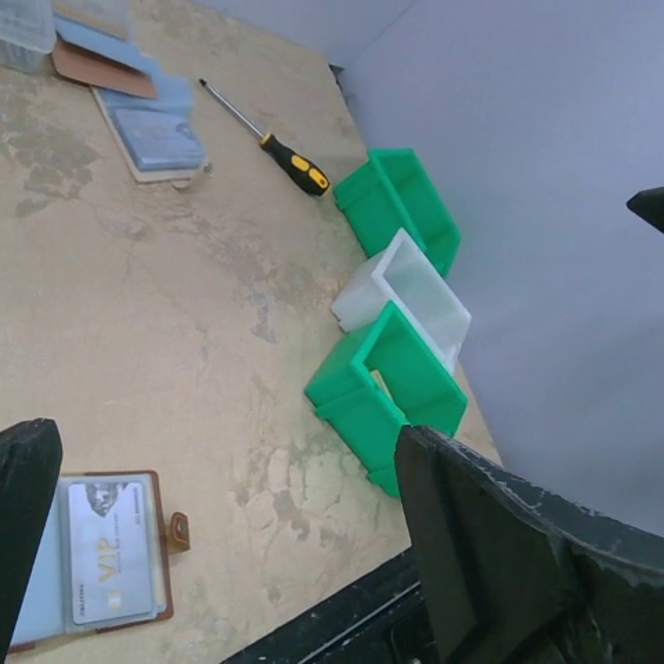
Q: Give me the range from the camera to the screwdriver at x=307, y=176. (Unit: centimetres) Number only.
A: 72.8
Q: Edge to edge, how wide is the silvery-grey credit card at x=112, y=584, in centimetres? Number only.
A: 5.3
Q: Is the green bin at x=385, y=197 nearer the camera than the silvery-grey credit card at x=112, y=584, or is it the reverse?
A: silvery-grey credit card
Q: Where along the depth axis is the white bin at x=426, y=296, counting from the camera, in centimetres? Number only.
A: 72.9
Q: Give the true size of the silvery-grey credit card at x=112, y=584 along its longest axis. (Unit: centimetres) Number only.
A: 8.8
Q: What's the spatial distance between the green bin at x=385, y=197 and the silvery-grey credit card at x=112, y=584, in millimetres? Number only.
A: 543
